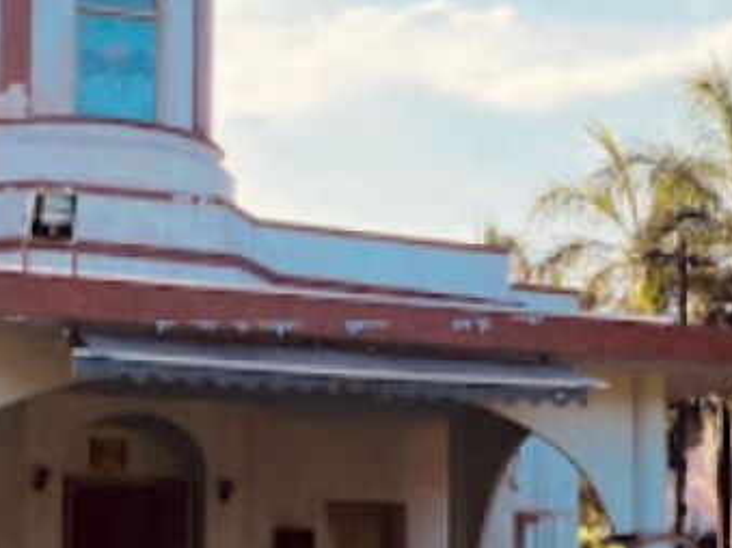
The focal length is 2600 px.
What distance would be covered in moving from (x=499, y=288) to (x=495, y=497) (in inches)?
119

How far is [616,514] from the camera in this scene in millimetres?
22083

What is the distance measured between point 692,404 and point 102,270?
1070 cm

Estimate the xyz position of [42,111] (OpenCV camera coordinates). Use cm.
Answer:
(-304, -153, 2442)

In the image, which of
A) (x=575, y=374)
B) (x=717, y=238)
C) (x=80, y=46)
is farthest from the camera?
(x=717, y=238)

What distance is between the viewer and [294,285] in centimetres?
2550

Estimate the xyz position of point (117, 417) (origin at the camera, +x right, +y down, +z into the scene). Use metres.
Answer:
(-2.25, 1.30, 23.60)

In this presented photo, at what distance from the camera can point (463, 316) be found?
20.6 m

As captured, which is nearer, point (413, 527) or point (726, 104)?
point (413, 527)

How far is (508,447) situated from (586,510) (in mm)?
20174

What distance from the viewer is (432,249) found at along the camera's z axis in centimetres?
2691

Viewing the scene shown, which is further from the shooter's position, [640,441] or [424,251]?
[424,251]

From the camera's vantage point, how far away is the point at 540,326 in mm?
20864

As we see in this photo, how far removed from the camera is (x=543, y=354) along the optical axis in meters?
21.1

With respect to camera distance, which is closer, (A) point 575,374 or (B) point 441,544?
(A) point 575,374

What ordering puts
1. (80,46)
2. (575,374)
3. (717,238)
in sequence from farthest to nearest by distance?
(717,238) > (80,46) > (575,374)

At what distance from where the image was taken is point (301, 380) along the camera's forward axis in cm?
1956

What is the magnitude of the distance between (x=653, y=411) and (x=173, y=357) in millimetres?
5028

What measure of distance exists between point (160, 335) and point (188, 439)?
4.52m

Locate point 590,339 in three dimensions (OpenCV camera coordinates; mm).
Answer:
(1817, 532, 21086)

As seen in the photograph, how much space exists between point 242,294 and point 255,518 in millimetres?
5252

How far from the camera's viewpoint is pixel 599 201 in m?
31.8

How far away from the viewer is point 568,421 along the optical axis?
2197 cm
